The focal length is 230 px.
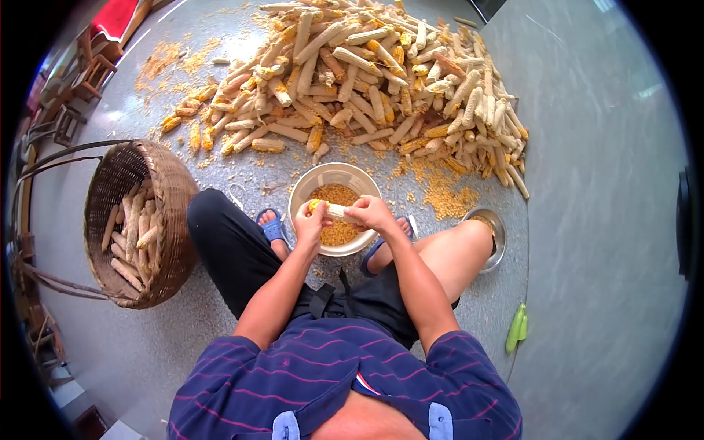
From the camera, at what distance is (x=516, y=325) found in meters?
0.904

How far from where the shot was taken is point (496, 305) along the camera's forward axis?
3.040ft

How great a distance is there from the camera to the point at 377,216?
493mm

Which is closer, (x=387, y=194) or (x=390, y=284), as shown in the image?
(x=390, y=284)

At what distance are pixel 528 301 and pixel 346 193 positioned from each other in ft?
3.890

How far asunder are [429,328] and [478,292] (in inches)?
28.70

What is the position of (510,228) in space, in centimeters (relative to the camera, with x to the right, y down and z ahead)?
(82.3, 3.2, 95.1)

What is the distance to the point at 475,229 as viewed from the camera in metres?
0.421

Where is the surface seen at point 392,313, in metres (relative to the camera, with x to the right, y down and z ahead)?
(0.095, 0.206, 0.474)

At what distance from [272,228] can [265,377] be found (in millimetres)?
577

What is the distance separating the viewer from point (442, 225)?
35.27 inches

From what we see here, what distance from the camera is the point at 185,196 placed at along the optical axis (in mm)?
484

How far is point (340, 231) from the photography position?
0.781 metres

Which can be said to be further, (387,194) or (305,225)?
(387,194)

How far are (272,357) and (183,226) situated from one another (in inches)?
16.59

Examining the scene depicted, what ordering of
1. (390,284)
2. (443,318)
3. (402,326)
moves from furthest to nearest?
1. (390,284)
2. (402,326)
3. (443,318)

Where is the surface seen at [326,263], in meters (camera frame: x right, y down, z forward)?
(-0.084, 0.150, 0.813)

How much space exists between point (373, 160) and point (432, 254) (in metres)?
0.517

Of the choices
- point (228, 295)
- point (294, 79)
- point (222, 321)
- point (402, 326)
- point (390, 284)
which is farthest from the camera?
point (222, 321)

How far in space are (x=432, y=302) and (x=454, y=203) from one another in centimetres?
63.6

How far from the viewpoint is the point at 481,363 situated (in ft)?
0.720

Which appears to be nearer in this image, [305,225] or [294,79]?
[305,225]

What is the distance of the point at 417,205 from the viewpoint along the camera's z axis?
2.873 ft
